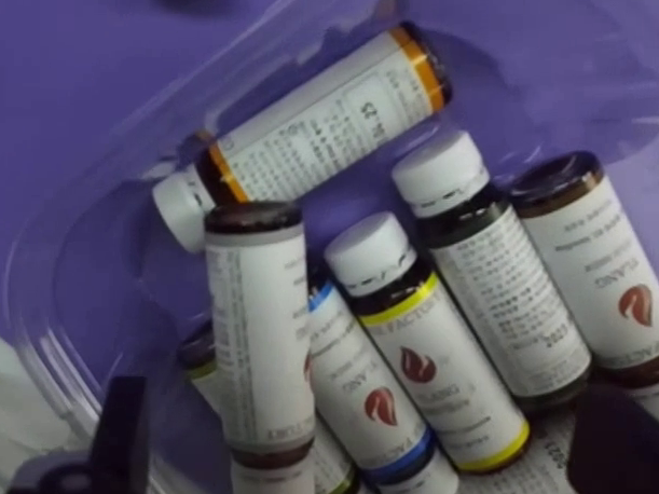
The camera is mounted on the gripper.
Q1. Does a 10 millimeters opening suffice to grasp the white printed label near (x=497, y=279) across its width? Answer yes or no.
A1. No

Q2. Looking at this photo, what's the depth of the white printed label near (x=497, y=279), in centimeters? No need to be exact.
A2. Roughly 20 centimeters from the viewpoint.

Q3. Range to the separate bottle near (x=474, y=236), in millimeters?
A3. Roughly 201 millimeters from the viewpoint.

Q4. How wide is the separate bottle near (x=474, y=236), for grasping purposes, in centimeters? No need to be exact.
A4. I'd say 2 centimeters.

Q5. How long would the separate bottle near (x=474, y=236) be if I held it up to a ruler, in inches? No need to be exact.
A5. Approximately 3 inches.

